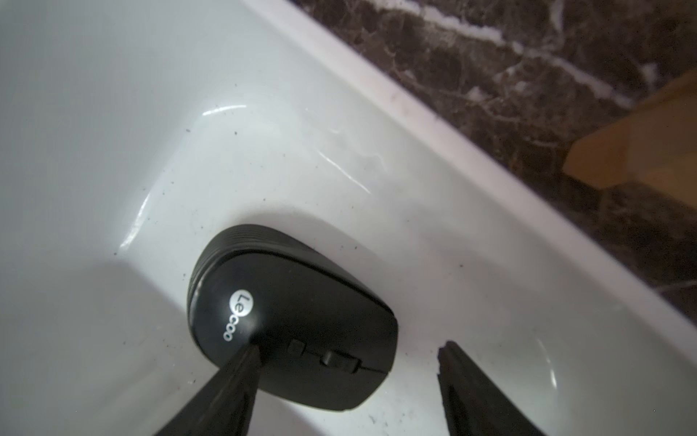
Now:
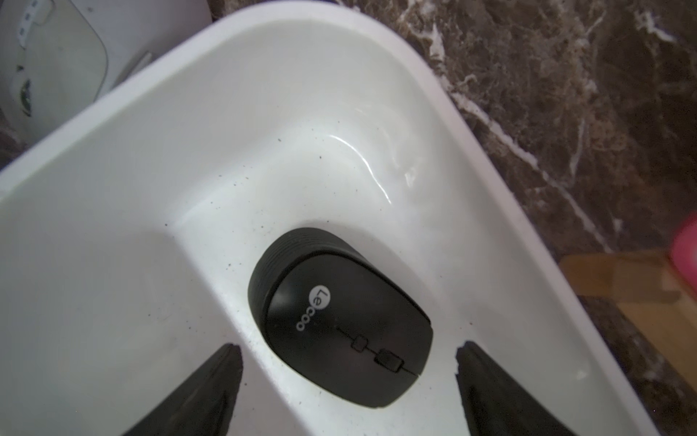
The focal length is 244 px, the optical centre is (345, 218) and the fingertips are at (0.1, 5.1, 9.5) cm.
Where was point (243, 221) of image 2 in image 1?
[183, 227]
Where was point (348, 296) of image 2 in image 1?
[274, 297]
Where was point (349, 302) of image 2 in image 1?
[276, 303]
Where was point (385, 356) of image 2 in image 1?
[334, 357]
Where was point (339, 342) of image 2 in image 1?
[273, 348]
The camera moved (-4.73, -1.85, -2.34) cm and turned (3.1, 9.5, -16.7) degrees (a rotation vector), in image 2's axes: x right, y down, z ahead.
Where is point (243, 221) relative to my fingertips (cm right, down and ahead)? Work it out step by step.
Same point in image 1: (183, 227)
Lens distortion: small
Corrected for the turn = (183, 227) rotated by (-3.1, -9.5, 16.7) degrees = (121, 182)
Disparity in x = 121 - 243 = -122 px
Pixels from centre = 121 - 345 = -224 px
Depth = (focal length * move right - pixels from centre * move ahead) / disparity = (244 * (-4.73) - (-224) * (-2.34)) / (-122) = (-1154.12 - 524.16) / (-122) = -1678.28 / (-122) = 13.8 cm
Right of the camera = (x - centre x) * depth / focal length = (243 - 345) * 13.8 / 244 = -5.8 cm
Down from the camera = (y - centre y) * depth / focal length = (221 - 218) * 13.8 / 244 = 0.2 cm
Offset = (right, down, depth) - fingertips = (-5.8, 0.2, 13.8) - (0.1, 5.1, 9.5) = (-5.9, -4.9, 4.3) cm
Between the fingers? no
